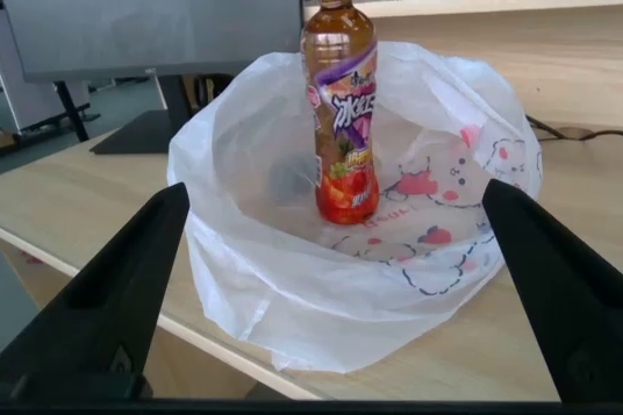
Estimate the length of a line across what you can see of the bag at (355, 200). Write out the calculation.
Real size ≈ 29.8 cm
Opposite edges: (188, 243), (539, 154)
Size in pixels = sqrt((539 - 188)^2 + (243 - 154)^2) = 362 px
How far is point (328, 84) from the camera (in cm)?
30.0
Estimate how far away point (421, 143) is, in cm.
42.4
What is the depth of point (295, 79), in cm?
35.0
